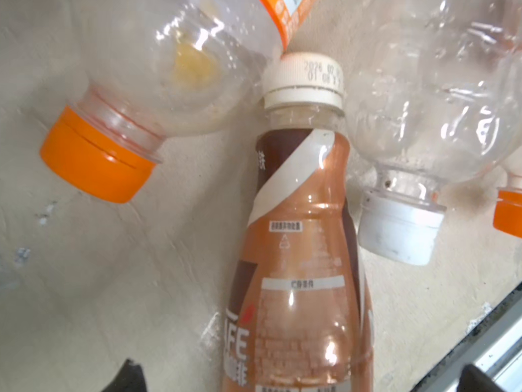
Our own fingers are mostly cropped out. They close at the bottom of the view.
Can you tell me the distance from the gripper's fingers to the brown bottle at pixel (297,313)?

0.7 inches

